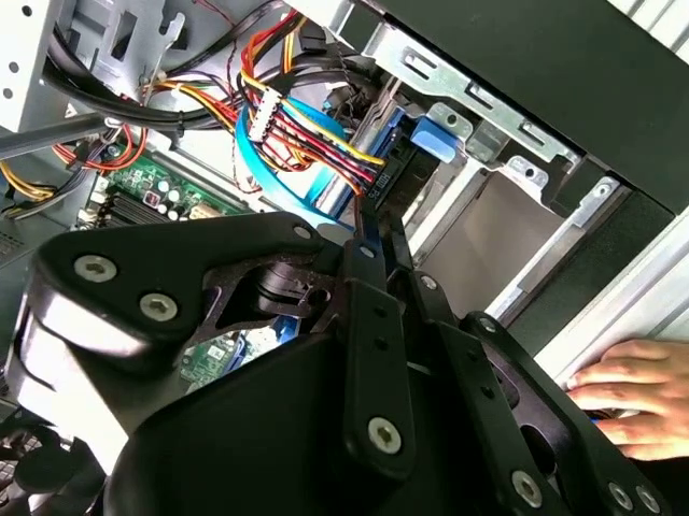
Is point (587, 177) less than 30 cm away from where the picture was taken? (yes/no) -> yes
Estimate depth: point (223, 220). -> Somewhere near 9.9 cm.
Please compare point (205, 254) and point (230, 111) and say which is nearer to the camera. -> Point (205, 254), it seems.
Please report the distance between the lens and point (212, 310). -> About 9.5 cm.
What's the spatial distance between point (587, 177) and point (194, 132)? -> roughly 26.2 cm
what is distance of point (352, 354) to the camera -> Approximately 7.7 cm.
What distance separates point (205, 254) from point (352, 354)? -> Around 3.6 cm.
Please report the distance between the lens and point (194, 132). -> The depth is 31.2 cm.
